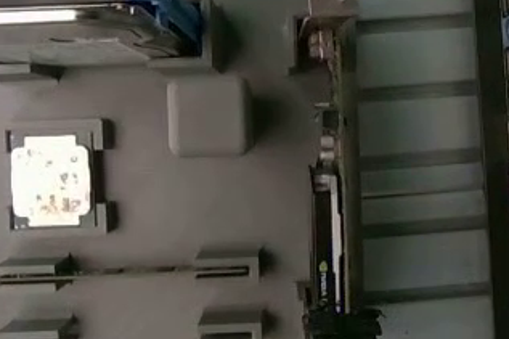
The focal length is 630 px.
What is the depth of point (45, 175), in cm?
34.5
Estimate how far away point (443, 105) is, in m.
0.37
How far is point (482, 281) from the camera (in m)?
0.37
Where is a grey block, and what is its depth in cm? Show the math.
Location: (209, 105)
Opposite edges: (167, 116), (249, 116)
Size in pixels = 249 − 167 = 82 px
Real size ≈ 2.9 cm
Depth = focal length × real size / size in pixels = 630 × 2.9 / 82 = 22.3 cm
